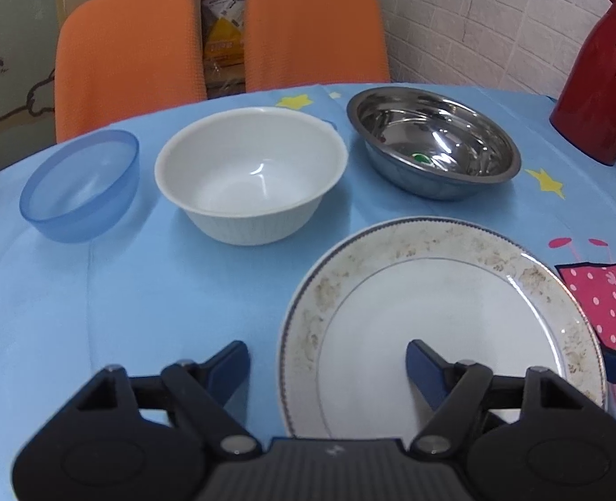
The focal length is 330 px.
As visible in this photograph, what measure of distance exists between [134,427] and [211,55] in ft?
3.596

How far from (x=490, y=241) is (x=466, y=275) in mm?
26

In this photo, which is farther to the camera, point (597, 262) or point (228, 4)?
point (228, 4)

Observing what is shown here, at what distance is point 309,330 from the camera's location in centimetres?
14.6

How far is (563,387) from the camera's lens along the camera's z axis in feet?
0.224

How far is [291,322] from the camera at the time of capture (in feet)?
0.456

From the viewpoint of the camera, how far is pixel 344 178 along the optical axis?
24.8 centimetres

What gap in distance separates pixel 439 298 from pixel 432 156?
14.2cm

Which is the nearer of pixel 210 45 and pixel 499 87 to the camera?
pixel 499 87

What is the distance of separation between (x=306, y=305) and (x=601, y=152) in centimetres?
49.7

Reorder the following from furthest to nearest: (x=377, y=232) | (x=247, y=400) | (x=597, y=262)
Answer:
(x=597, y=262)
(x=377, y=232)
(x=247, y=400)

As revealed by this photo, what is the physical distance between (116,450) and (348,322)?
12.5 centimetres

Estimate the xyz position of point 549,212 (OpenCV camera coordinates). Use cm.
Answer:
(21.8, -3.8, 24.4)

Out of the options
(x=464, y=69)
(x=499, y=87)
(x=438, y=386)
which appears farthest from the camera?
(x=464, y=69)

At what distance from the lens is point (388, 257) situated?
179mm

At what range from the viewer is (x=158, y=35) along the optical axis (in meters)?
0.541

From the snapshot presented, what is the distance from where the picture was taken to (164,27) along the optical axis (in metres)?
0.534

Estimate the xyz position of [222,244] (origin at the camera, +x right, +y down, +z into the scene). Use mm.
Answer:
(-53, -4, 203)

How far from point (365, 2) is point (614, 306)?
0.847 metres

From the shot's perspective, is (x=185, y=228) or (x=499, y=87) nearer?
(x=185, y=228)

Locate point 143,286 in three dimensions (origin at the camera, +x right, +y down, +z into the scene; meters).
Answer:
(-0.098, 0.020, 0.180)

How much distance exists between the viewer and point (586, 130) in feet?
1.093

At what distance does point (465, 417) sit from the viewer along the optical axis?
6.5 centimetres
